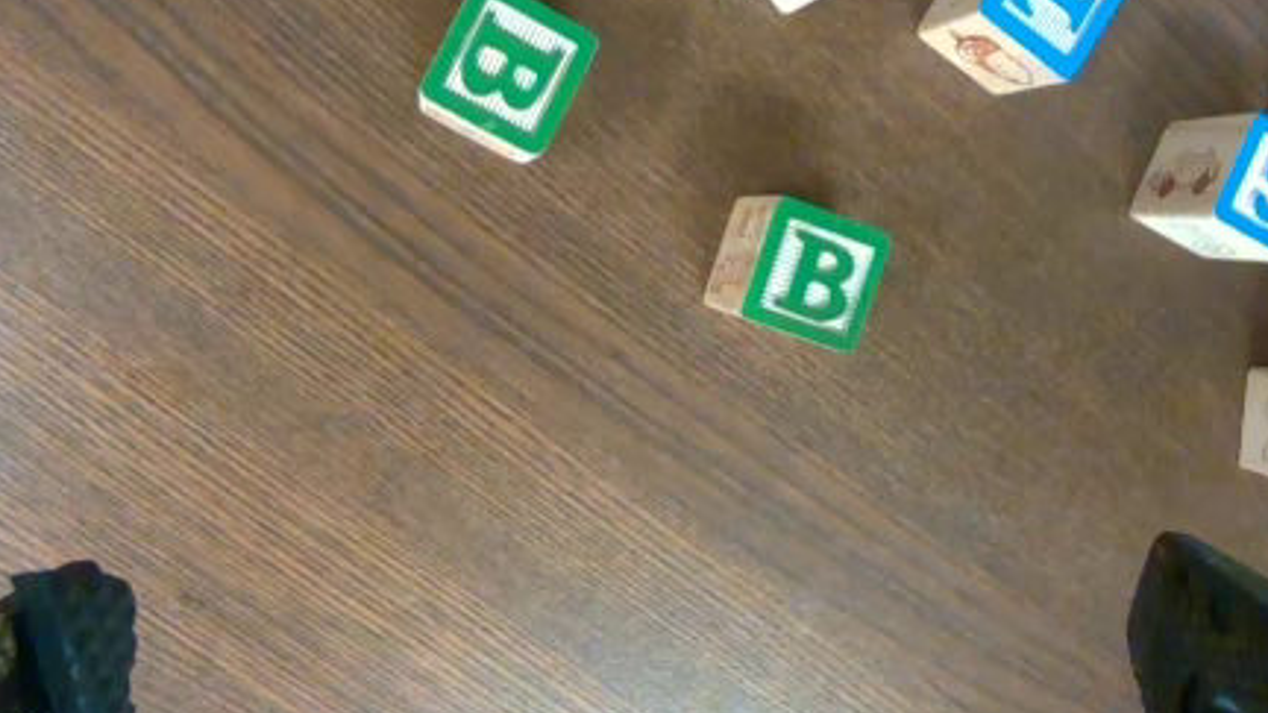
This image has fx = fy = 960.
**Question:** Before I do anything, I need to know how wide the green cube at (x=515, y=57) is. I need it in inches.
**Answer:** I'd estimate 1.2 inches.

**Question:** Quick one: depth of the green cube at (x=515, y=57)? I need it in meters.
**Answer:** About 0.206 meters from the camera.

